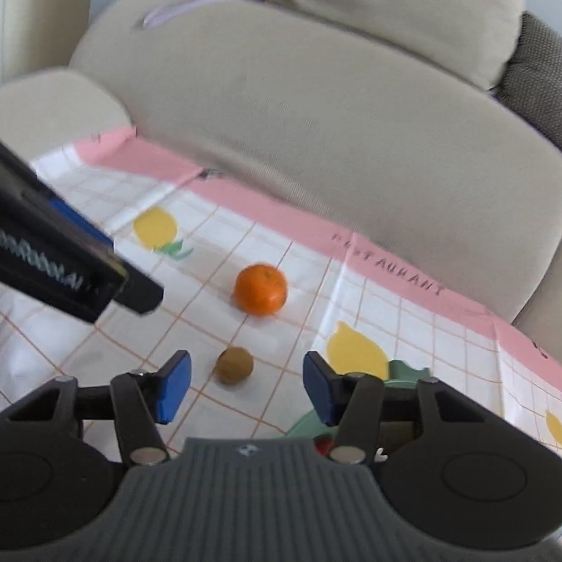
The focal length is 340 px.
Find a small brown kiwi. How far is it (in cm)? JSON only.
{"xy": [234, 364], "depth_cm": 24.2}
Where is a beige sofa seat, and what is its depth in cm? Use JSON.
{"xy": [333, 120], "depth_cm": 43.4}
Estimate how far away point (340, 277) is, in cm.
36.4
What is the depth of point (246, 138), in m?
0.480
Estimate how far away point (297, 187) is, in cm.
47.9
